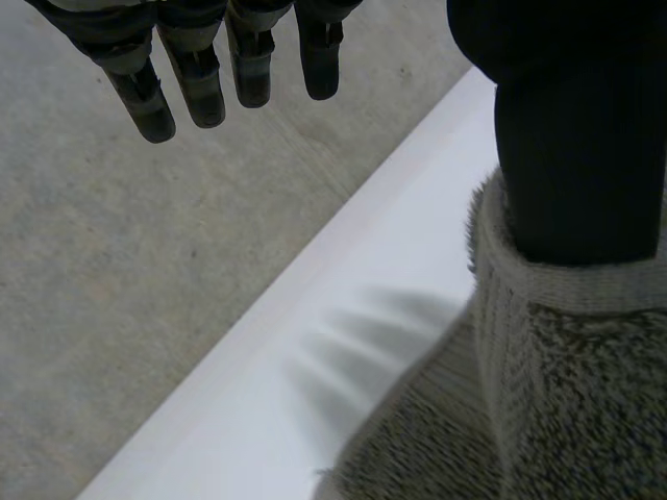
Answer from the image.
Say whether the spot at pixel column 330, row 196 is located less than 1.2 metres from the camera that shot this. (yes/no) Yes
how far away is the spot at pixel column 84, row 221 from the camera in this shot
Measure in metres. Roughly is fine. Approximately 0.47 metres
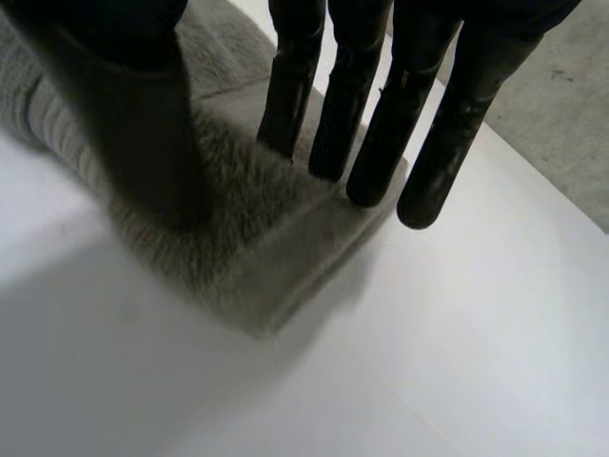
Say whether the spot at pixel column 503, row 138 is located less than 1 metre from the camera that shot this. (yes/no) Yes
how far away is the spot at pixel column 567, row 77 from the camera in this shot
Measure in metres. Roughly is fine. Approximately 0.51 metres
